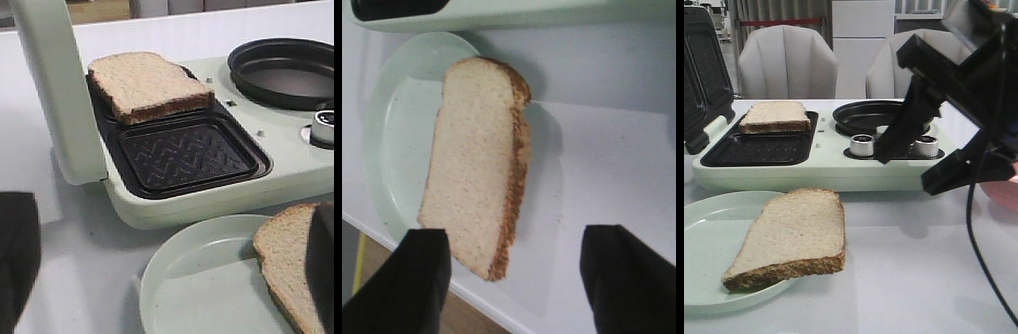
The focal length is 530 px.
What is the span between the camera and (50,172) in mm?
563

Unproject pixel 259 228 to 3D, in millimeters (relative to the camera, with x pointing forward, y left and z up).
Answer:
(458, -78, -51)

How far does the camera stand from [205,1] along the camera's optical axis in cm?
145.7

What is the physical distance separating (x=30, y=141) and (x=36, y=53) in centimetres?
29.5

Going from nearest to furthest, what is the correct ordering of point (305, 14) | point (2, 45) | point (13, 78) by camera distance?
point (13, 78)
point (2, 45)
point (305, 14)

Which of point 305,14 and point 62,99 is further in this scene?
point 305,14

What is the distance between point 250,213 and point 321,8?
0.67 m

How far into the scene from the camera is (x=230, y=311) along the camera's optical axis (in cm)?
41.8

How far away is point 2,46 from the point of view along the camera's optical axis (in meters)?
0.84

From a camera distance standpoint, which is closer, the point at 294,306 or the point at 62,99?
the point at 62,99

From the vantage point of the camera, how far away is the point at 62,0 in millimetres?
321

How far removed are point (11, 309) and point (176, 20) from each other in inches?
35.78

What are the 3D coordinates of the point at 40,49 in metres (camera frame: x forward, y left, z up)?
(0.329, 0.079, 0.073)

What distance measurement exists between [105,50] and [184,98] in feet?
1.09

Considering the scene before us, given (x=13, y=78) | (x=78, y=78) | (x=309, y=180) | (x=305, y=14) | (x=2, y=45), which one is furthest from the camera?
(x=305, y=14)

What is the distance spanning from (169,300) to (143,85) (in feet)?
0.78

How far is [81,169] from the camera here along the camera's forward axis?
0.39 metres

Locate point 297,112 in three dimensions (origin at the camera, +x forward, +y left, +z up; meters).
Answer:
(0.555, -0.137, 0.057)

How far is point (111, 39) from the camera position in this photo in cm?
87.0

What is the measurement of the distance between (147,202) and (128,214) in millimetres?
21

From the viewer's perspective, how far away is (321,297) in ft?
0.34

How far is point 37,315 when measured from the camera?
16.48 inches

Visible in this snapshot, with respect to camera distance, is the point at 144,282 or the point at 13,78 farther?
the point at 13,78
